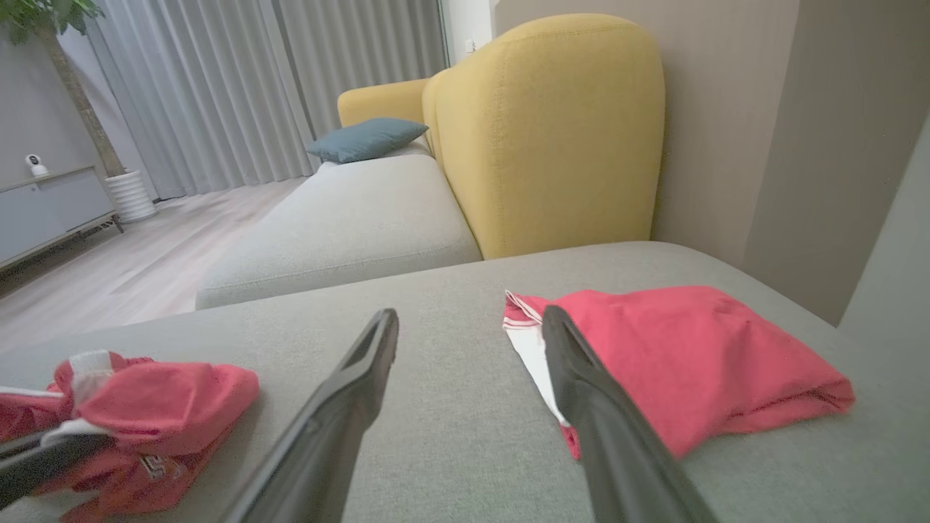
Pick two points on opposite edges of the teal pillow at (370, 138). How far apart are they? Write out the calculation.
Physical size ≈ 54.0 cm
Edges: (316, 156), (421, 123)
Apparent size = sqrt((421 - 316)^2 + (156 - 123)^2) = 110 px
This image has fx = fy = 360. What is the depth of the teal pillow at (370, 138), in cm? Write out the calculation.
Distance = focal length * physical size / apparent size = 360 * 54.0 / 110 = 176.7 cm
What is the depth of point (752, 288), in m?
0.399
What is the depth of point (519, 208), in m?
0.604
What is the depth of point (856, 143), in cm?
43.0
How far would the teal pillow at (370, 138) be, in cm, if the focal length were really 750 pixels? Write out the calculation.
Distance = focal length * physical size / apparent size = 750 * 54.0 / 110 = 368.2 cm
